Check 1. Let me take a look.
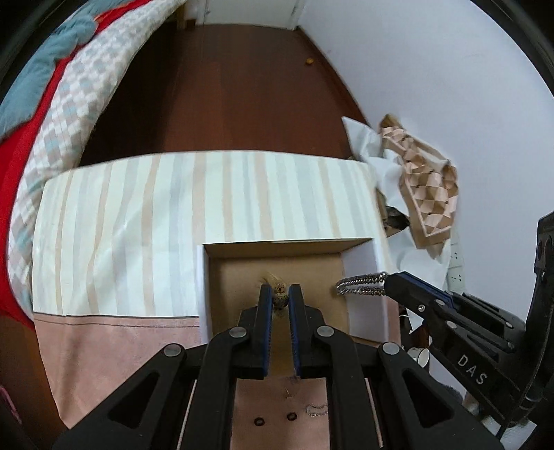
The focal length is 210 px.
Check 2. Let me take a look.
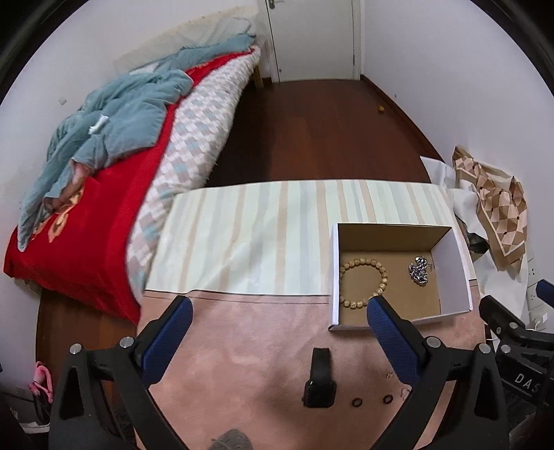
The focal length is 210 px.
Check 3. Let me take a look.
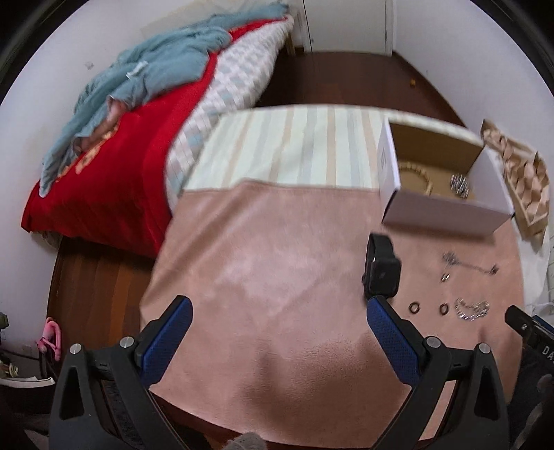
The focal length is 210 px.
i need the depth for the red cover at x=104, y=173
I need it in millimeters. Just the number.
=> 340
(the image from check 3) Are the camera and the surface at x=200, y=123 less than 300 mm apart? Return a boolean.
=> False
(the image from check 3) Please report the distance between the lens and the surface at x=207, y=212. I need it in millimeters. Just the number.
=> 288
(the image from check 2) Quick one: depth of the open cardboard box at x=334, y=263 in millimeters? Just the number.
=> 224
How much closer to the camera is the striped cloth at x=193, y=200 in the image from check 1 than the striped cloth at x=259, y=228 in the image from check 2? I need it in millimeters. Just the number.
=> 89
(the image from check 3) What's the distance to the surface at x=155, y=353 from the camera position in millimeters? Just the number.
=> 63
